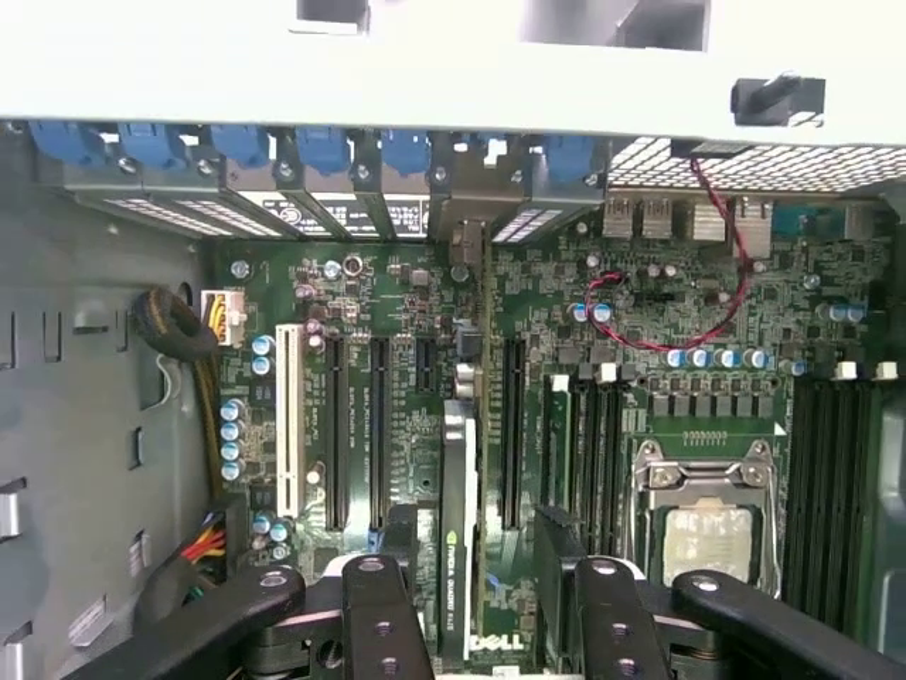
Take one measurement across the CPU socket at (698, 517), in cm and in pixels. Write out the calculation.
Actual size ≈ 7.4 cm
Endpoints: (629, 517), (777, 517)
Apparent size = 777 - 629 = 148 px
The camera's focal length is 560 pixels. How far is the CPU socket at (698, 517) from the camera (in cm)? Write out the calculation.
Depth = focal length * actual size / apparent size = 560 * 7.4 / 148 = 28.0 cm
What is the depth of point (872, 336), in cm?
26.9
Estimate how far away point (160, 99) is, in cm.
10.3
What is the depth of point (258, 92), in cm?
10.4
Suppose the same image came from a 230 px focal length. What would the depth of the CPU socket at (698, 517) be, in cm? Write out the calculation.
Depth = focal length * actual size / apparent size = 230 * 7.4 / 148 = 11.5 cm
